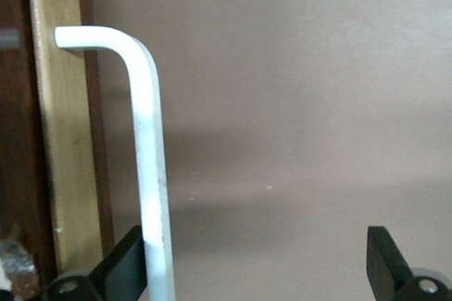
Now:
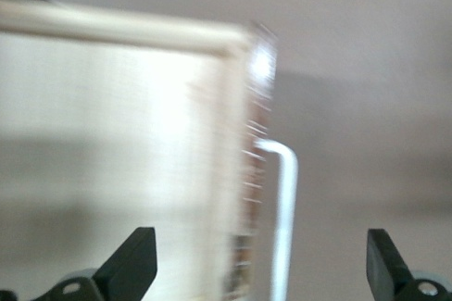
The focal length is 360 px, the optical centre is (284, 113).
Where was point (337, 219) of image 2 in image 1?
[412, 181]
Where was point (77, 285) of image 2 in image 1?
on the gripper
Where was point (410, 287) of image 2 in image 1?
on the gripper
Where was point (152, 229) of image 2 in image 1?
on the gripper
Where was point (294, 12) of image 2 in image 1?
out of view
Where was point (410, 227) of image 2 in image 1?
out of view
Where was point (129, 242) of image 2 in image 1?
on the gripper
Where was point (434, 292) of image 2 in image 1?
on the gripper
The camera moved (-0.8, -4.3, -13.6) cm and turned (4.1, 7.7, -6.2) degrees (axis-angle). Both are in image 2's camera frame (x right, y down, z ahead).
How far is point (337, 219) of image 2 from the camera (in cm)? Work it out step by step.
Same point in image 1: (412, 181)
Lens distortion: small
Corrected for the turn = (412, 181) rotated by (-4.1, -7.7, 6.2) degrees = (352, 216)
Parallax in x = 352 - 337 = 15 px
Pixels from centre = 352 - 284 = 68 px
Depth = (focal length × move right - pixels from centre × move ahead) / parallax = (360 × (-0.8) - 68 × (-13.6)) / 15 = (-288 - (-924.8)) / 15 = 636.8 / 15 = 42.5 cm
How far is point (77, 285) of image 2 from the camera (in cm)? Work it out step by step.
Same point in image 1: it moves with the camera, so can't triangulate
Estimated depth ≈ 10.5 cm
